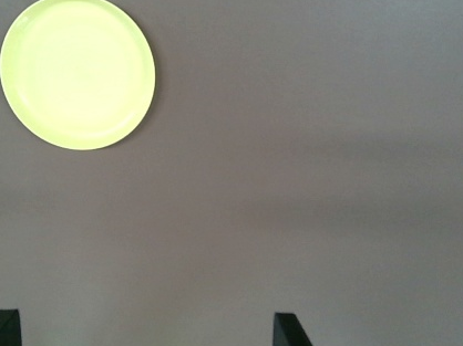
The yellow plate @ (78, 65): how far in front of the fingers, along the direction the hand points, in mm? 379 mm in the pointing direction.
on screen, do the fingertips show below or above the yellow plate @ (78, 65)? In the image, the fingertips are below the yellow plate @ (78, 65).
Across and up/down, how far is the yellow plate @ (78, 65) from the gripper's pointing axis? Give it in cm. In the gripper's frame, pointing the fingers straight at the yellow plate @ (78, 65) calls for a shift of 11.0 cm left and 14.2 cm up.
